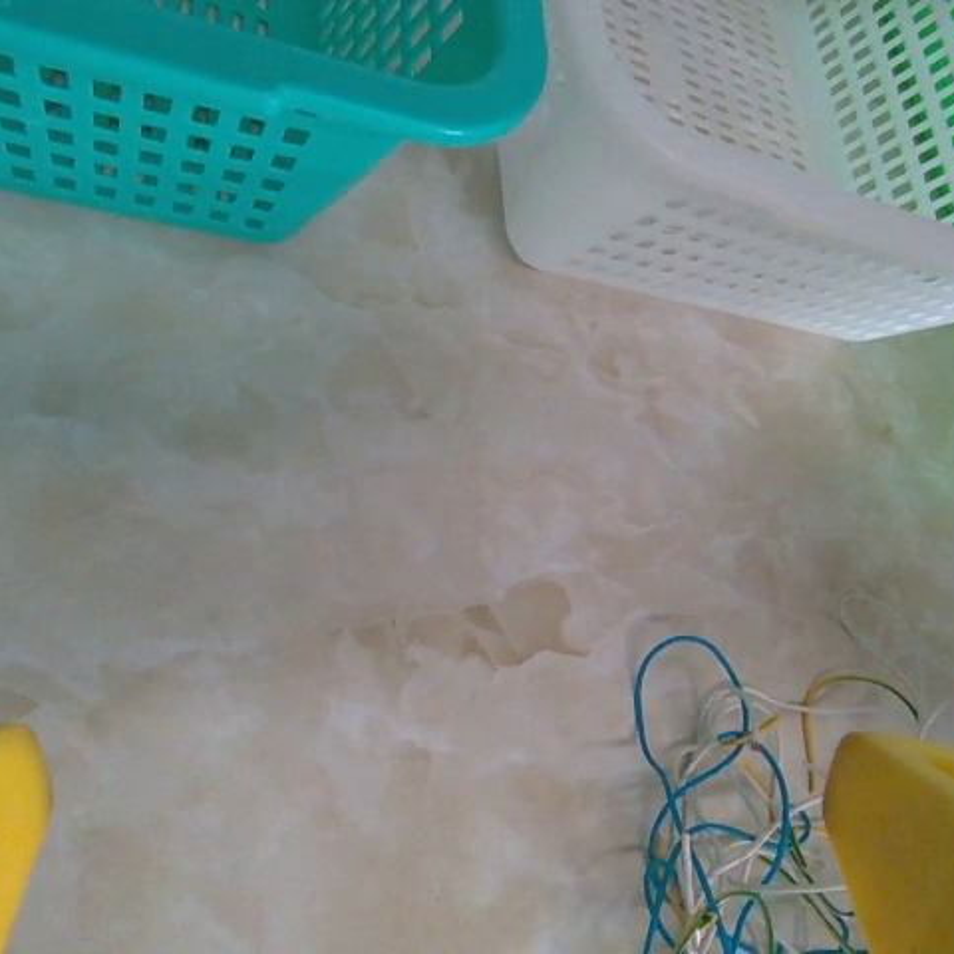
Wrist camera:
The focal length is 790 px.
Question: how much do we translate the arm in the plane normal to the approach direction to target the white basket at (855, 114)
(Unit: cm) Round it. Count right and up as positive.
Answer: [21, 7]

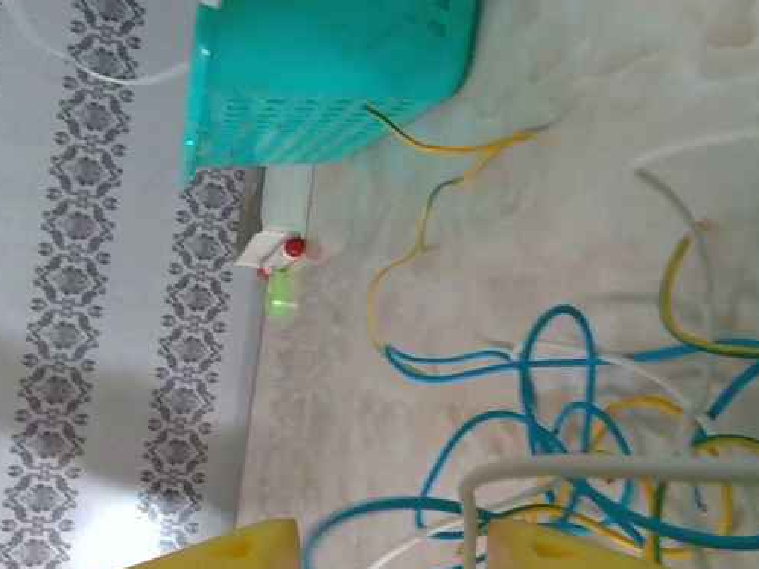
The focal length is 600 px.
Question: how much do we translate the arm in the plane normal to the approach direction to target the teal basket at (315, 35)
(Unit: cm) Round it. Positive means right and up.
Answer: [-3, 7]

